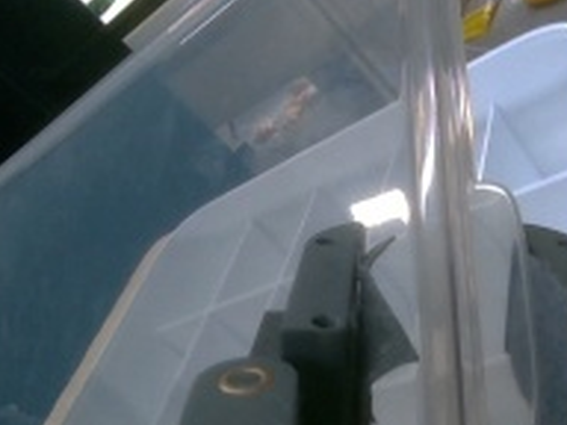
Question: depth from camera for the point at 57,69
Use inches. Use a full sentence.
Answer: Along the camera's viewing axis, the point at 57,69 is 58.9 in out.

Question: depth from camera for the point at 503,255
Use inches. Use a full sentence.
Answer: Along the camera's viewing axis, the point at 503,255 is 3.9 in out.

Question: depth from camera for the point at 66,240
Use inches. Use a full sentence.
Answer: Along the camera's viewing axis, the point at 66,240 is 11.1 in out.

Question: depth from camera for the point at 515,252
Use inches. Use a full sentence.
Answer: Along the camera's viewing axis, the point at 515,252 is 3.9 in out.

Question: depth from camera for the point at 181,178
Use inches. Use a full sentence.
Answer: Along the camera's viewing axis, the point at 181,178 is 10.2 in out.

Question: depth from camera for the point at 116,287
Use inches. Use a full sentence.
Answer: Along the camera's viewing axis, the point at 116,287 is 10.6 in out.

